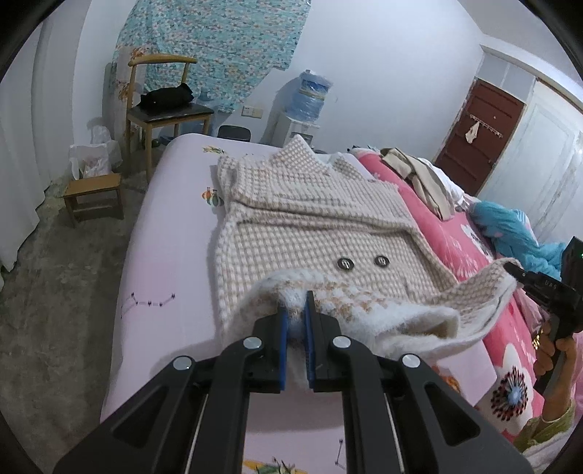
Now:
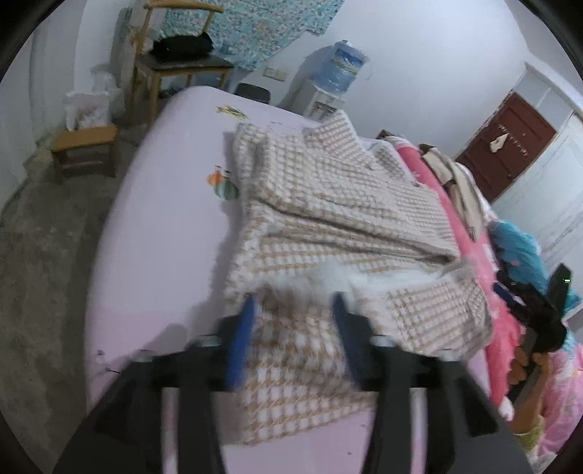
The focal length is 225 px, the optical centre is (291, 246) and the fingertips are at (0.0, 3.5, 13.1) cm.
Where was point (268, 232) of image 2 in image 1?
[243, 219]
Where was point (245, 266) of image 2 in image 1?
[227, 237]
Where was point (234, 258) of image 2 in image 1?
[220, 233]
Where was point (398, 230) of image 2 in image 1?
[345, 211]
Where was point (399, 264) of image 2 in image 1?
[350, 235]
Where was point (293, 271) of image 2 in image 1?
[262, 242]
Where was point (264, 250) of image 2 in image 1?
[241, 231]
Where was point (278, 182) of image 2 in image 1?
[247, 189]
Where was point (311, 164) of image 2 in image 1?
[273, 176]
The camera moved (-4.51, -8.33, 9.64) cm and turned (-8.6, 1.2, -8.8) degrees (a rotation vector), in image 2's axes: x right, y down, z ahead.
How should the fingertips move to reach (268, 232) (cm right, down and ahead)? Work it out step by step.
Match in image 1: (243, 219)
Lens distortion: small
Corrected for the turn = (243, 219) rotated by (8.6, -1.2, 8.8) degrees = (244, 176)
Disparity in y = 176 − 232 = -56 px
Pixels from centre = 176 − 246 = -70 px
Depth = (focal length × move down − pixels from centre × move ahead) / disparity = (225 × (-8.33) − (-70) × 9.64) / (-56) = (-1874.25 − (-674.8)) / (-56) = -1199.45 / (-56) = 21.4 cm
Right of the camera = (x − centre x) × depth / focal length = (268 − 291) × 21.4 / 225 = -2.2 cm
Down from the camera = (y − centre y) × depth / focal length = (232 − 246) × 21.4 / 225 = -1.3 cm
Offset = (right, down, depth) − fingertips = (-2.2, -1.3, 21.4) − (0.0, 3.5, 13.1) = (-2.2, -4.8, 8.3) cm
If I closed now, would that point be between the fingertips? no
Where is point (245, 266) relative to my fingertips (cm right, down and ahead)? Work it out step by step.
Match in image 1: (227, 237)
Lens distortion: small
Corrected for the turn = (227, 237) rotated by (8.6, -1.2, 8.8) degrees = (225, 192)
Disparity in y = 192 − 266 = -74 px
Pixels from centre = 192 − 246 = -54 px
Depth = (focal length × move down − pixels from centre × move ahead) / disparity = (225 × (-8.33) − (-54) × 9.64) / (-74) = (-1874.25 − (-520.56)) / (-74) = -1353.69 / (-74) = 18.3 cm
Right of the camera = (x − centre x) × depth / focal length = (245 − 291) × 18.3 / 225 = -3.7 cm
Down from the camera = (y − centre y) × depth / focal length = (266 − 246) × 18.3 / 225 = 1.6 cm
Offset = (right, down, depth) − fingertips = (-3.7, 1.6, 18.3) − (0.0, 3.5, 13.1) = (-3.7, -1.9, 5.2) cm
If I closed now, would that point be between the fingertips? no
